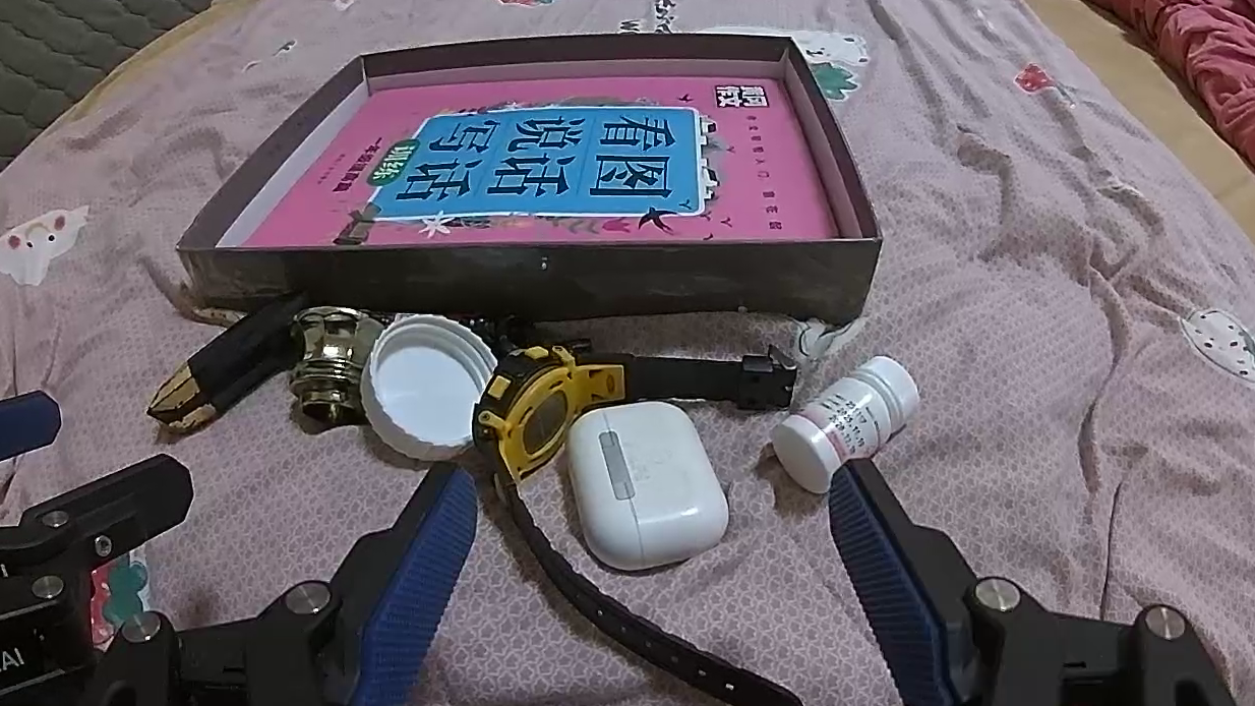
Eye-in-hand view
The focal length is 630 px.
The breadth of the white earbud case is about 0.04 metres.
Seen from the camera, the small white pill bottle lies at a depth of 0.19 metres.
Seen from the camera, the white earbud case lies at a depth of 0.18 metres.
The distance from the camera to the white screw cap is 0.20 metres.
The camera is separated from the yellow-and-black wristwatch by 0.20 metres.
